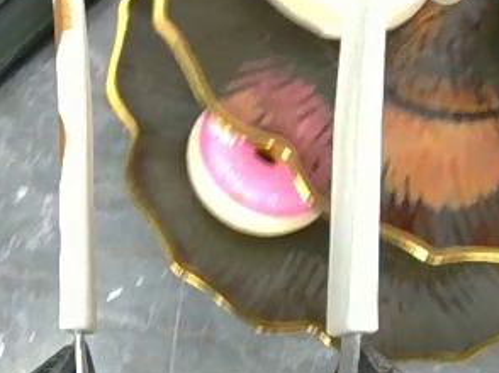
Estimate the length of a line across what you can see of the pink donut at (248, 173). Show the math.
Real span ≈ 6.3 cm
Edge pixels: (187, 147), (306, 226)
Apparent span = √((306 − 187)² + (226 − 147)²) = 143 px
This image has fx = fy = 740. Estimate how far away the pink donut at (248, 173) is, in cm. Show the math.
Depth = focal length × real span ÷ apparent span = 740 × 6.3 ÷ 143 = 32.6 cm
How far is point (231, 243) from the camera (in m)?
0.327
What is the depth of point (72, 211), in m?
0.129
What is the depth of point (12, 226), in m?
0.354
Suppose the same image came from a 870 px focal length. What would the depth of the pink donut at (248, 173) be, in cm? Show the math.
Depth = focal length × real span ÷ apparent span = 870 × 6.3 ÷ 143 = 38.3 cm
